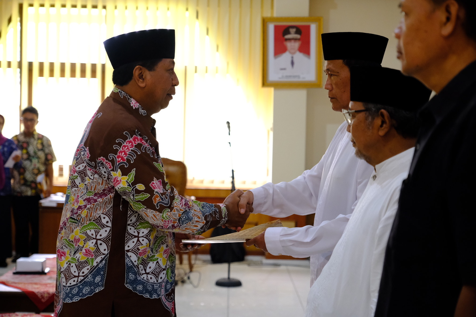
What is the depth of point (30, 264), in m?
2.986
